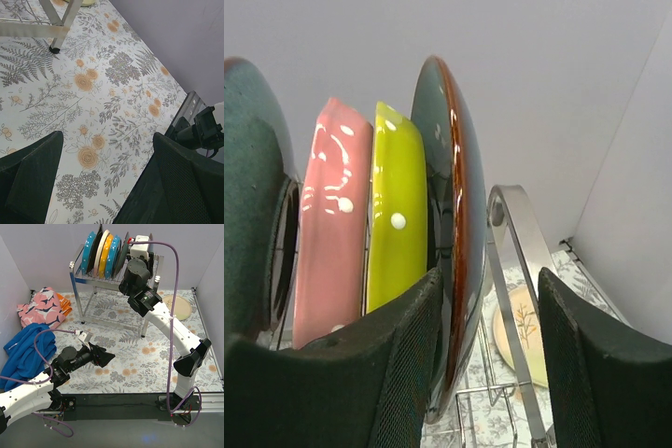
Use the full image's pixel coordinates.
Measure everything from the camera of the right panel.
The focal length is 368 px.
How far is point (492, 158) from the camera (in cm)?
59.4
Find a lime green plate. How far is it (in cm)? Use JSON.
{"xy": [394, 206], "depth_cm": 15.4}
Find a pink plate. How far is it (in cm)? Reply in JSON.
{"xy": [334, 206], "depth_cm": 15.0}
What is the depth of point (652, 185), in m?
0.630
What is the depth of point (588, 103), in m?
0.600
